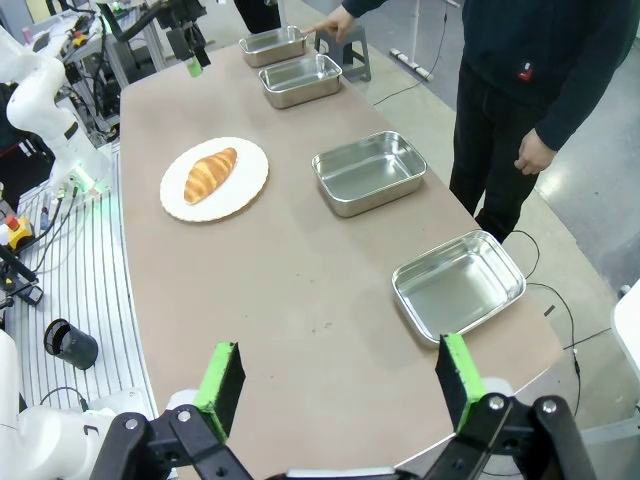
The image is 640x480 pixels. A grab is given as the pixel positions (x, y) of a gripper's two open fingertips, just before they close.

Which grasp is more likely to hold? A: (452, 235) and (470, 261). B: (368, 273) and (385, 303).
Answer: A

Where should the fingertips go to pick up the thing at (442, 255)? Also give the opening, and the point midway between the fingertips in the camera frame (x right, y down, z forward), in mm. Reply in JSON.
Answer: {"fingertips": [[428, 248], [444, 273]], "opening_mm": 48, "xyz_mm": [177, 21, 537]}

